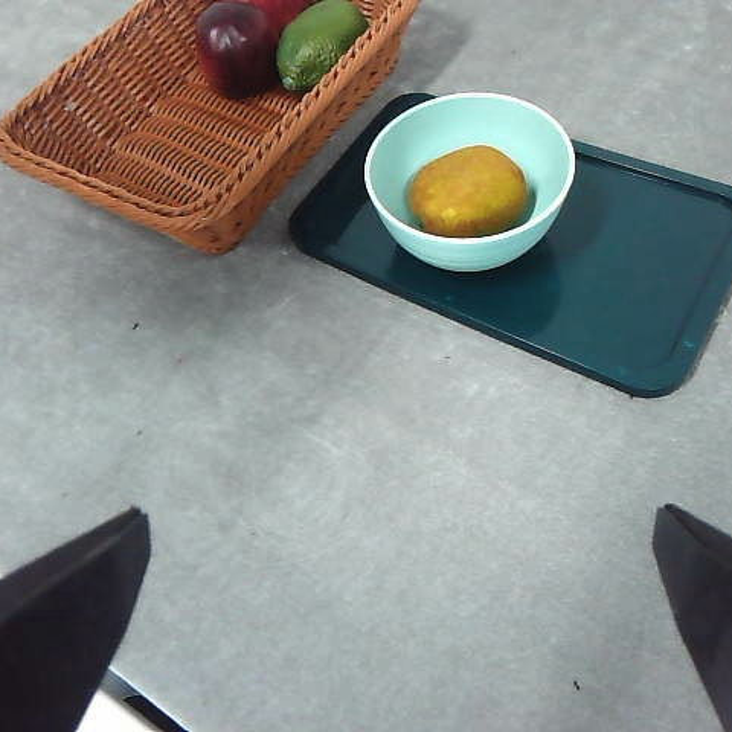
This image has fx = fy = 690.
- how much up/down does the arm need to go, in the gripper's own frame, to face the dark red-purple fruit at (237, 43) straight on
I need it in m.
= up 0.106
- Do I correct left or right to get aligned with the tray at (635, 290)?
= right
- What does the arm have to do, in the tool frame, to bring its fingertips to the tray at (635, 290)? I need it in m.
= right 0.136, down 0.033, forward 0.287
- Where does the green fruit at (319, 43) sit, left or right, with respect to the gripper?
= left
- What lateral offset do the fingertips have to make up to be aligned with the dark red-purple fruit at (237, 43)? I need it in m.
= left 0.113
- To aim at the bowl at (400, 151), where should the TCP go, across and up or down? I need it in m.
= left 0.001, up 0.040
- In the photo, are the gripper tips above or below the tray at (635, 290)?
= Below.
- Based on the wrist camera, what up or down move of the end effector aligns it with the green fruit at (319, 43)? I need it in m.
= up 0.106
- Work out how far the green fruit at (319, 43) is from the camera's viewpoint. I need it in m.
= 0.472
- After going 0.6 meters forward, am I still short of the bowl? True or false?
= False.
